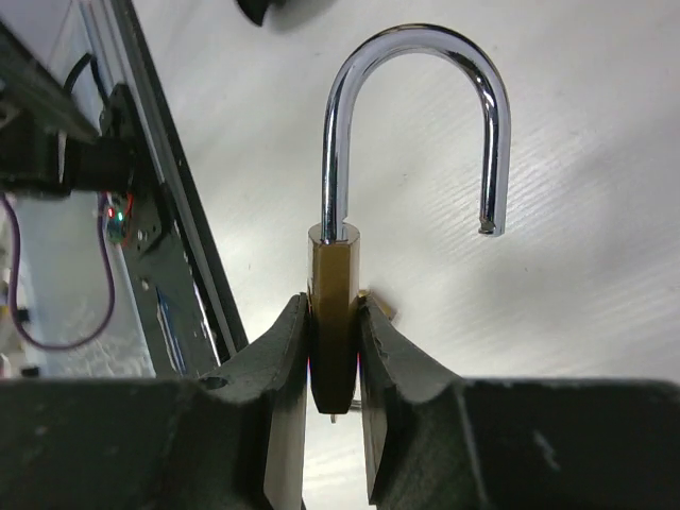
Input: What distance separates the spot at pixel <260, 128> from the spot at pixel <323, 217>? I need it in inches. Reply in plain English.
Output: Close to 9.3 in.
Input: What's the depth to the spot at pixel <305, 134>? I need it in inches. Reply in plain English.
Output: Maybe 11.7 in.
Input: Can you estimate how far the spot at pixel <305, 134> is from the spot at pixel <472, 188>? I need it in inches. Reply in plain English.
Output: About 5.2 in.
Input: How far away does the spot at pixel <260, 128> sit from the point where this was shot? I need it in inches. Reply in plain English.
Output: Around 12.9 in.
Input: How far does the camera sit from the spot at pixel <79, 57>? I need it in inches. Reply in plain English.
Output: 22.0 in or so.
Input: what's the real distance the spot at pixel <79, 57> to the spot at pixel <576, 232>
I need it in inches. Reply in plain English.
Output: About 25.5 in.
